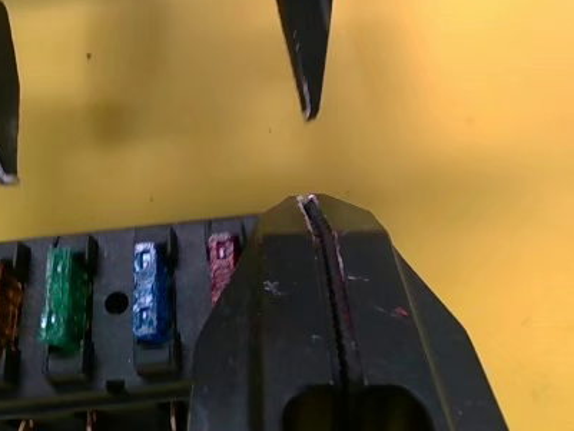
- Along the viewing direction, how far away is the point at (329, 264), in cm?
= 7.3
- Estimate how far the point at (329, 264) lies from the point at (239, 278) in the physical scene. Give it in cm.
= 1.2
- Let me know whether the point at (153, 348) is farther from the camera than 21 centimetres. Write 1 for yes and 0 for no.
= 0
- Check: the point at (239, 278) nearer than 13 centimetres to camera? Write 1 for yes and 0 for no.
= 1
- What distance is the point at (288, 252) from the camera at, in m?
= 0.074
